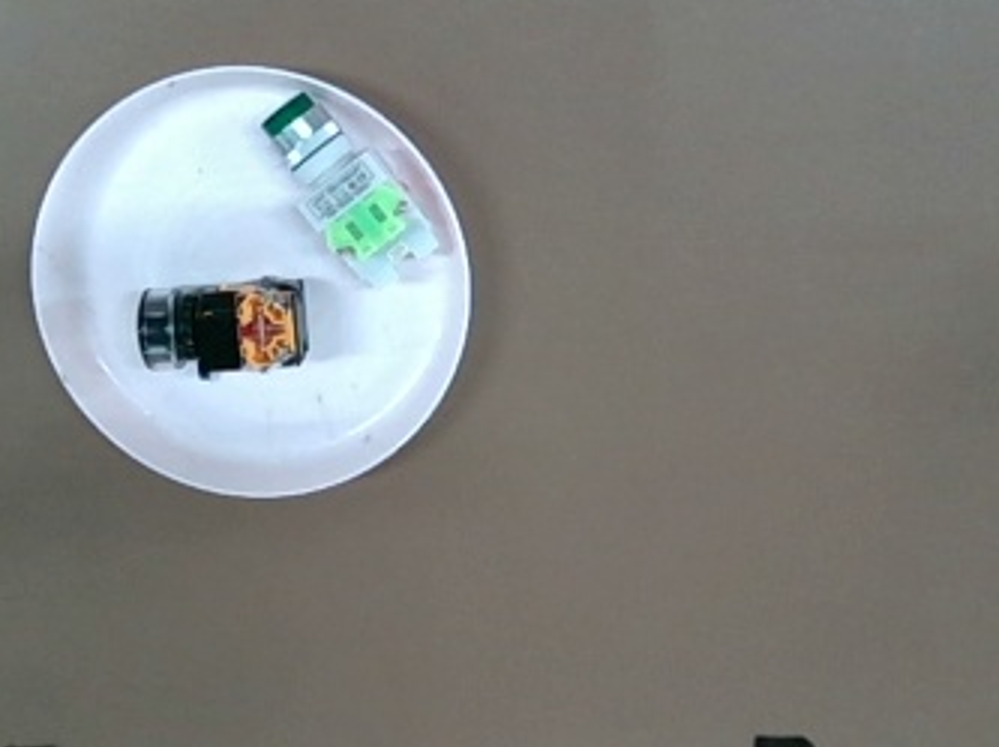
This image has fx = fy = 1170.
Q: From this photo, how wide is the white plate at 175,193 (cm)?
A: 18.5 centimetres
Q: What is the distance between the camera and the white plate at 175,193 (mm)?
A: 498 millimetres
